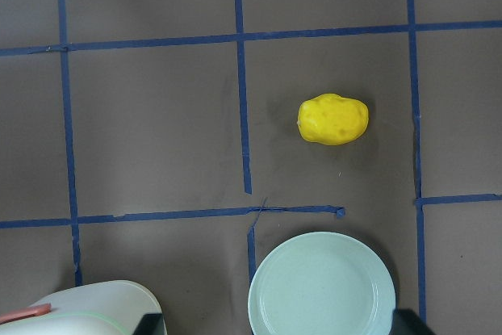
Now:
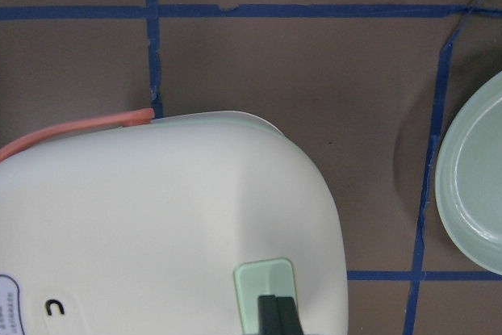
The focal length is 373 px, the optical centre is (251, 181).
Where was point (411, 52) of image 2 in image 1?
[230, 235]
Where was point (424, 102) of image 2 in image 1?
[243, 263]
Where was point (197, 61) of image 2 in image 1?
[102, 247]
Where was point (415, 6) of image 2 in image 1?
[228, 209]
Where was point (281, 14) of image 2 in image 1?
[150, 218]
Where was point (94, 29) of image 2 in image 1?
[40, 232]
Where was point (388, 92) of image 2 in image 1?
[220, 258]
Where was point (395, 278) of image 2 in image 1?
out of view
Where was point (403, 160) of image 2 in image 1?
[235, 299]
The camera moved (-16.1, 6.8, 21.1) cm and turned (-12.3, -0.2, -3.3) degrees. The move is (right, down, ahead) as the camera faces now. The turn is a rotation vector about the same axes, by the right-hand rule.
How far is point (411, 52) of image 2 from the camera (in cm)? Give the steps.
Match in image 1: (230, 235)
Lens distortion: small
Without the rotation = (230, 235) rotated by (12.3, 0.2, 3.3) degrees = (231, 153)
Shift in x = 231 − 411 = -180 px
Pixels from centre = 231 − 251 = -20 px
Depth = (focal length × move right − pixels from centre × move ahead) ÷ shift = (373 × (-16.1) − (-20) × 21.1) ÷ (-180) = (-6005.3 − (-422)) ÷ (-180) = -5583.3 ÷ (-180) = 31.0 cm
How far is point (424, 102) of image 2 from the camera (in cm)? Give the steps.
Match in image 1: (243, 263)
Lens distortion: small
Without the rotation = (243, 263) rotated by (12.3, 0.2, 3.3) degrees = (242, 181)
Shift in x = 242 − 424 = -182 px
Pixels from centre = 242 − 251 = -9 px
Depth = (focal length × move right − pixels from centre × move ahead) ÷ shift = (373 × (-16.1) − (-9) × 21.1) ÷ (-182) = (-6005.3 − (-189.9)) ÷ (-182) = -5815.4 ÷ (-182) = 32.0 cm
